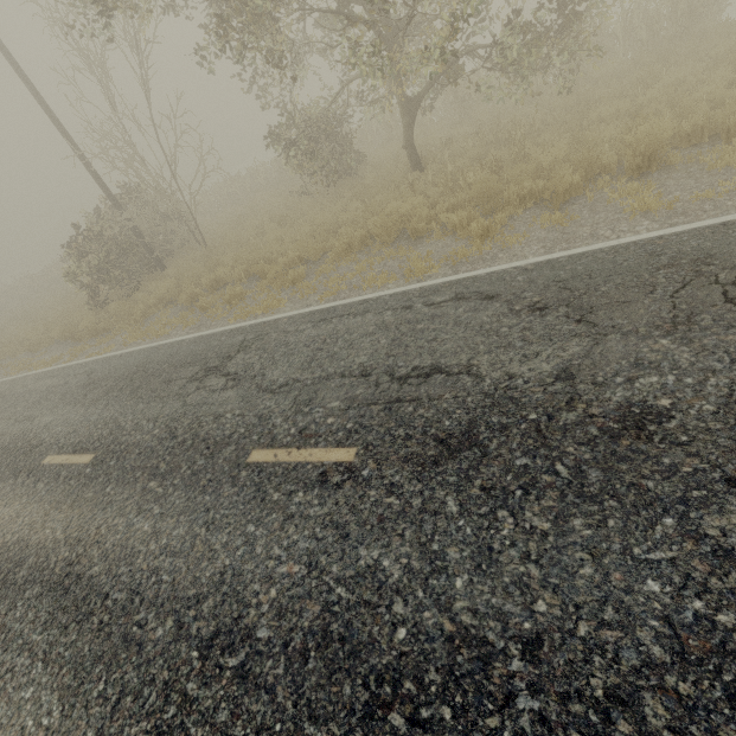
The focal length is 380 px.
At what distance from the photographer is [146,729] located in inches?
114

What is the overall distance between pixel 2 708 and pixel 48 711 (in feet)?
2.13

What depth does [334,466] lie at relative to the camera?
4061 millimetres

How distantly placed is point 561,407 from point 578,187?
18.2ft

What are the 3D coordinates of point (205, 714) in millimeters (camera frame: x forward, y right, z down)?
(2811, -1203, 2566)

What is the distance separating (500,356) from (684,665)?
2.90 metres

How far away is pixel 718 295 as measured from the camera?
3789mm

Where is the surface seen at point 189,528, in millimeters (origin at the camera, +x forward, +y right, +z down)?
(4247, -1998, 1788)

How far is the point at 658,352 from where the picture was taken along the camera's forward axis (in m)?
3.54

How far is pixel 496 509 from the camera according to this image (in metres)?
3.04

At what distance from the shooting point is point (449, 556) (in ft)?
9.57

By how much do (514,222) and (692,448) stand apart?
225 inches

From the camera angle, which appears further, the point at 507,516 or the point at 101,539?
the point at 101,539

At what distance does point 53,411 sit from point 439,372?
9051 millimetres

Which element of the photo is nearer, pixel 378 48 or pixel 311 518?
pixel 311 518

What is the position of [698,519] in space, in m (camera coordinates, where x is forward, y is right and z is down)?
(2.46, 2.17, 0.99)

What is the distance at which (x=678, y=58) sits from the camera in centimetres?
1016

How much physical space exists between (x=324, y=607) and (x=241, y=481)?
6.33 ft

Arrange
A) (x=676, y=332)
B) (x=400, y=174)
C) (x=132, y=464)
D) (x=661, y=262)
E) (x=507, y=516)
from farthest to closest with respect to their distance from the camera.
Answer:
(x=400, y=174) → (x=132, y=464) → (x=661, y=262) → (x=676, y=332) → (x=507, y=516)

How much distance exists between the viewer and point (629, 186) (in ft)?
20.6

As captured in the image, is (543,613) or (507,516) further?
(507,516)

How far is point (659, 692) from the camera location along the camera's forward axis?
199 centimetres

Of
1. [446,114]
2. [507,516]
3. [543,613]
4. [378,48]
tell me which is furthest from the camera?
[446,114]
